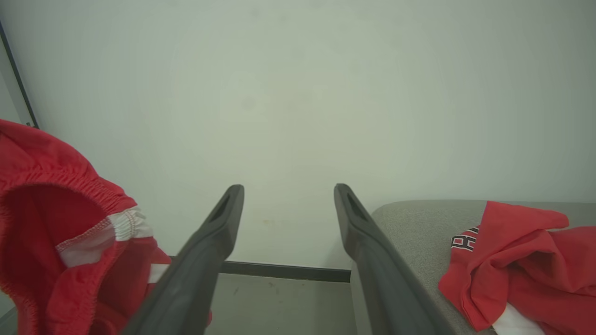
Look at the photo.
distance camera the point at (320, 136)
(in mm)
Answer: 517 mm from the camera.
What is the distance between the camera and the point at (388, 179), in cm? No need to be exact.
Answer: The camera is 54 cm from the point at (388, 179).
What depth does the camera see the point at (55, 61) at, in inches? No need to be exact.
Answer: It's 21 in away.
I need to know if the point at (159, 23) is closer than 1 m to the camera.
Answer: yes
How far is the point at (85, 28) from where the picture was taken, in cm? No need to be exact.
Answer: 48 cm or so.
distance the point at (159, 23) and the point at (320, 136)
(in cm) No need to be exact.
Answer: Best guess: 41 cm.
